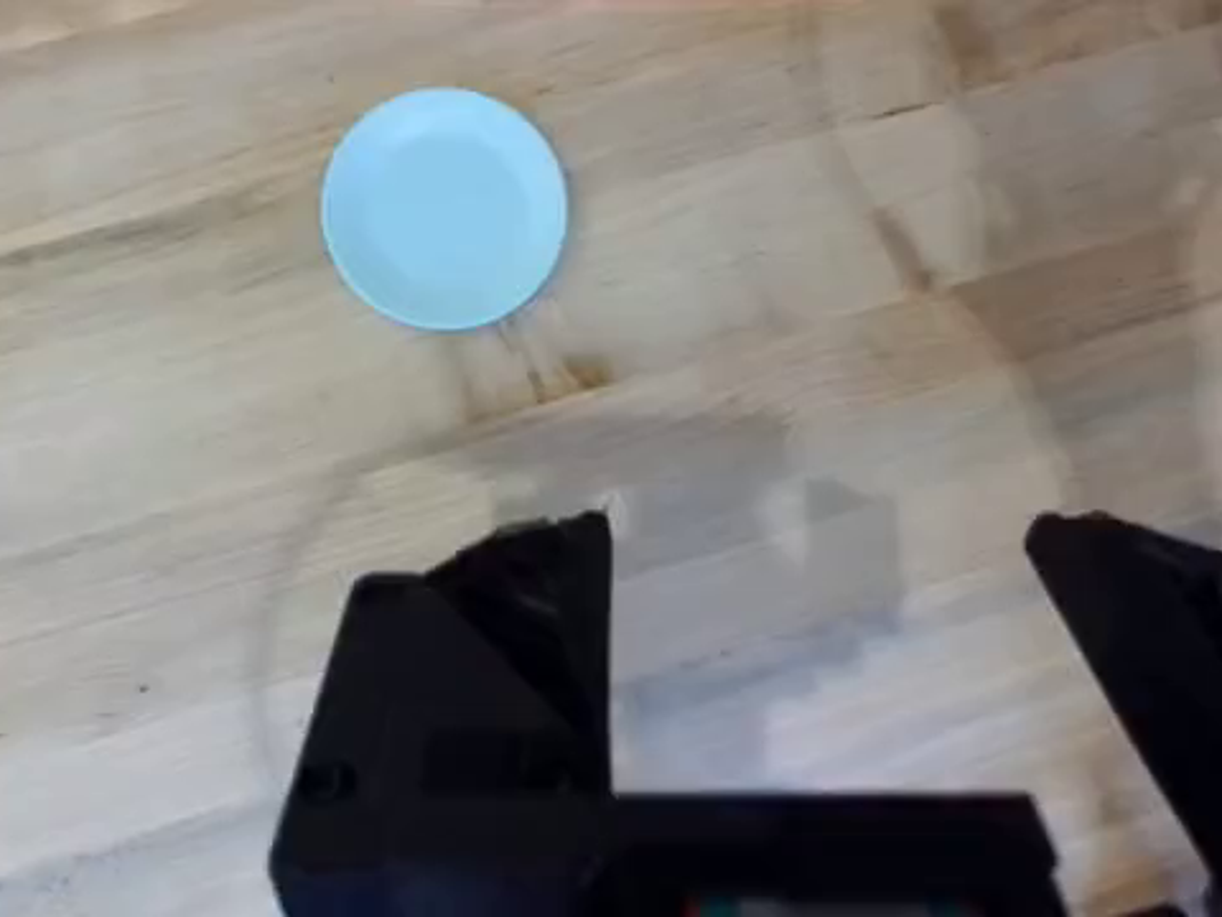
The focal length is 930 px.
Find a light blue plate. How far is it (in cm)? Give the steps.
Location: (446, 189)
Edges: (322, 210), (566, 210)
Size in the image = 566 - 322 = 244 px
Physical size ≈ 11.4 cm
Depth = focal length × physical size / size in the image = 930 × 11.4 / 244 = 43.5 cm
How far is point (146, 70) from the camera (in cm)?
43.9
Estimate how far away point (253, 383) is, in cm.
43.7
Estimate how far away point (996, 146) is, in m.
0.460
